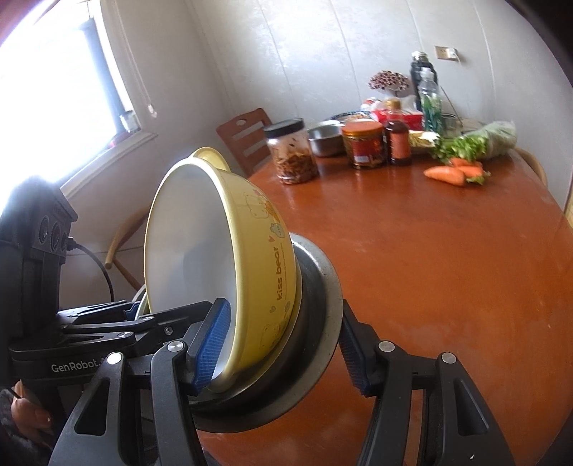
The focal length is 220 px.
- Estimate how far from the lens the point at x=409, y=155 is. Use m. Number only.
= 0.415
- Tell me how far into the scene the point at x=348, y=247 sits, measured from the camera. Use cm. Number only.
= 30.1
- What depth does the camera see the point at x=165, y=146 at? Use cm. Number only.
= 98.8
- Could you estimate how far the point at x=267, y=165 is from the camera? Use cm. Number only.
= 65.7
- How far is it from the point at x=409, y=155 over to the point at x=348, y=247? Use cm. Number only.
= 30.8
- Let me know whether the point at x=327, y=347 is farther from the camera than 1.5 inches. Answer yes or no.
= yes
